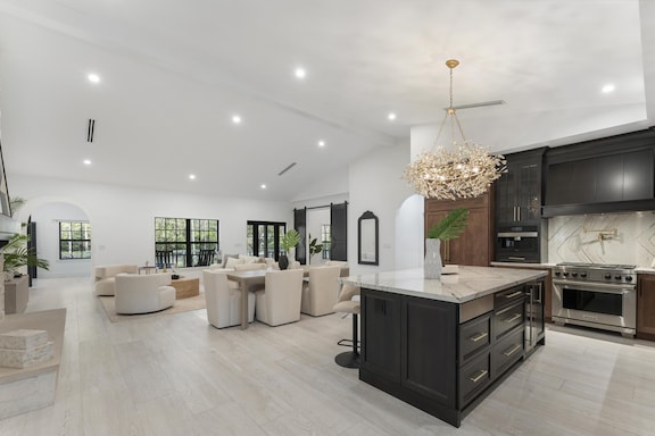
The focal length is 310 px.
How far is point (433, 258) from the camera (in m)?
3.02
